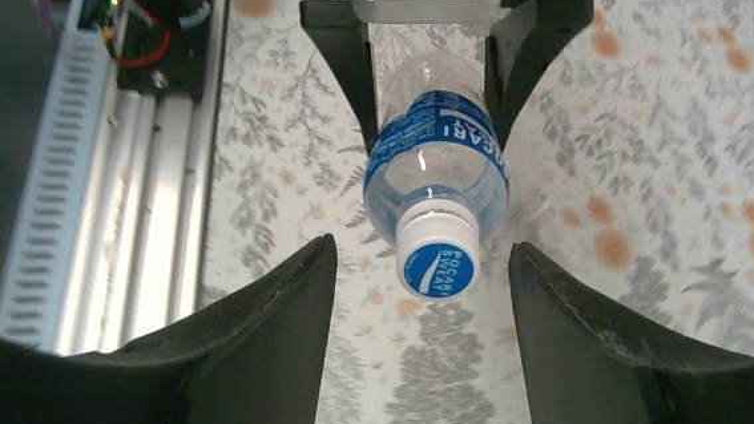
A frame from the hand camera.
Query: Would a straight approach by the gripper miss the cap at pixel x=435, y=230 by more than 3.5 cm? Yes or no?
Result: no
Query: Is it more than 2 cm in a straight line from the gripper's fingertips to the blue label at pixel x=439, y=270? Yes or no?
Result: yes
